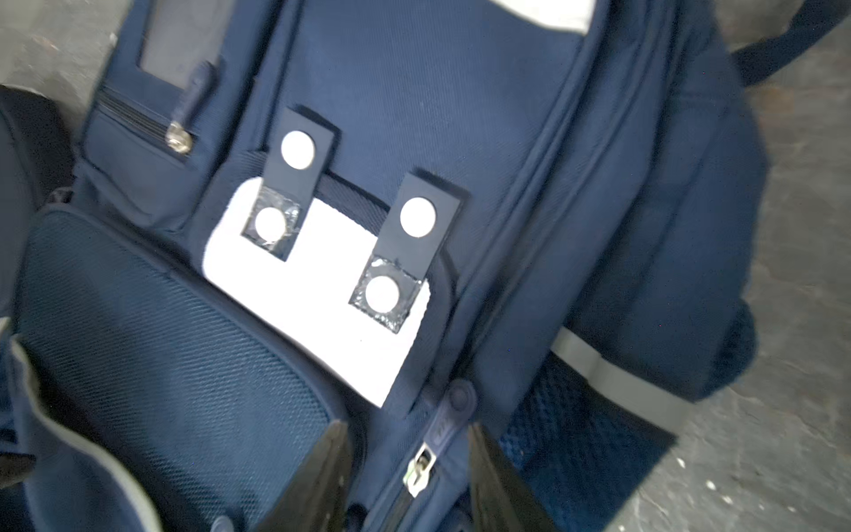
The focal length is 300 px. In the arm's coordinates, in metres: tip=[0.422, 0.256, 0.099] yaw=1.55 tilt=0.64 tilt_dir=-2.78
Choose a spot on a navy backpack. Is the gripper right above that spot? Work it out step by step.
Navy backpack: at (406, 220)
Where the gripper would land: (430, 412)
Gap right in the image ≈ -0.008 m
Gap up in the image ≈ 0.071 m
Image right, in the arm's axes = (cos(yaw), sin(yaw)) = (cos(1.55), sin(1.55)) = (0.021, 1.000)
Image up, in the arm's axes = (-sin(yaw), cos(yaw)) = (-1.000, 0.021)
Move = gap right · image right + gap up · image up = -0.008 · (0.021, 1.000) + 0.071 · (-1.000, 0.021) = (-0.071, -0.007) m
Target = tip + move = (0.422, 0.256) + (-0.071, -0.007) = (0.351, 0.249) m
Length of the move = √((-0.071)² + (-0.007)²) = 0.071 m
Lined up (within 0.02 m)? 0.071 ≥ 0.02, so no
